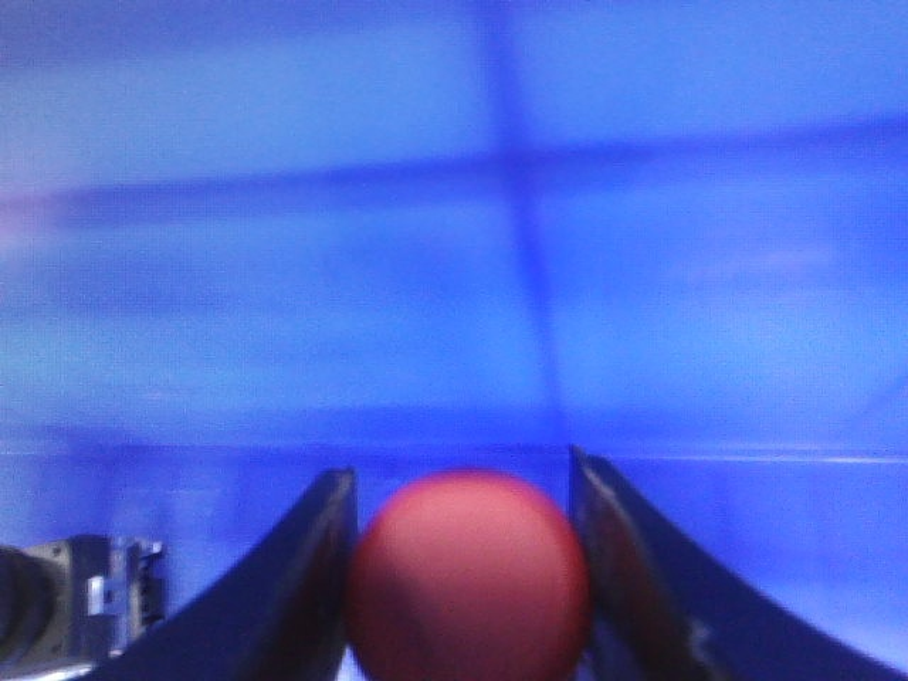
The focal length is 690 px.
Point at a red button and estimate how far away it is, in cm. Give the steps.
Location: (470, 575)
Edges: (349, 576), (589, 576)
Size in the image = 589 - 349 = 240 px
Physical size ≈ 3.4 cm
Depth = focal length · physical size / size in the image = 690 · 3.4 / 240 = 9.8 cm
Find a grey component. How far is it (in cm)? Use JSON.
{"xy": [70, 595], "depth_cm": 14.8}
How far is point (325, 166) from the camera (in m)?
0.065
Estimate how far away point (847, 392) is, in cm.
11.4
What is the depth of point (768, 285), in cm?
8.1
